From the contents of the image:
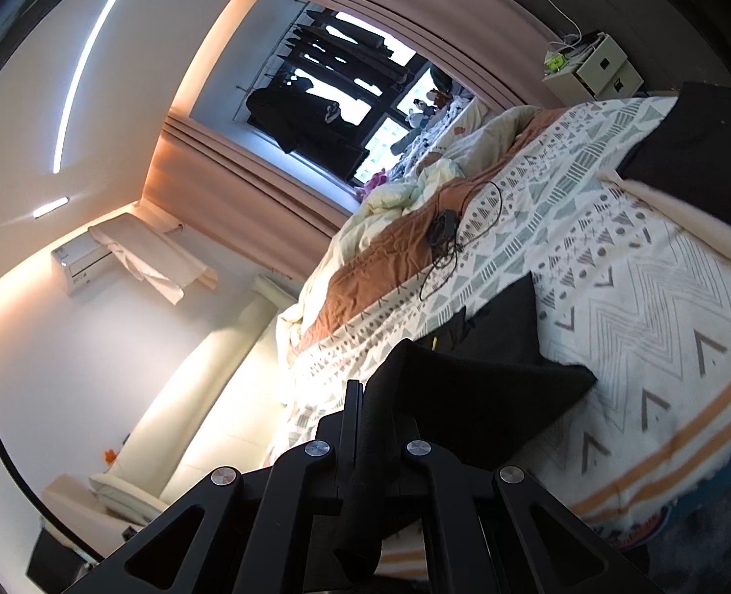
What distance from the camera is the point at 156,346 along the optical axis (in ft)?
4.813

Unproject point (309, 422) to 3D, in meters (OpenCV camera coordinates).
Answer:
(-0.212, 0.473, 1.067)

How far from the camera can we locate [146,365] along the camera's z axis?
134.5 centimetres

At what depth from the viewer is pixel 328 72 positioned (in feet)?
6.332

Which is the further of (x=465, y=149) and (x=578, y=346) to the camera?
(x=465, y=149)

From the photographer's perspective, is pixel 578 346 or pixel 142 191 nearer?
pixel 578 346

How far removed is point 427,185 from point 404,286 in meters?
0.484

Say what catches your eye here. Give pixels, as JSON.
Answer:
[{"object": "tangled black cable", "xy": [452, 239]}]

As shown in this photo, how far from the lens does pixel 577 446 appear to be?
0.227m

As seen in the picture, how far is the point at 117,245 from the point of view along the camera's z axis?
143.8cm

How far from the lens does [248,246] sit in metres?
2.091

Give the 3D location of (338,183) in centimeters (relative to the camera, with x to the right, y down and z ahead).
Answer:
(-20.7, -86.7, 219.7)

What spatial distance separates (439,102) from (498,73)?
104.0 cm

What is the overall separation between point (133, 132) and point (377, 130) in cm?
204.2

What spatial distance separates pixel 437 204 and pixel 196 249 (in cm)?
194.4

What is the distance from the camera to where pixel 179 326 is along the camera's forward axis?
65.72 inches

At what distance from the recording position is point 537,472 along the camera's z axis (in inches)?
9.84

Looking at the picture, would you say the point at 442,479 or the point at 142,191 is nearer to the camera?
the point at 442,479
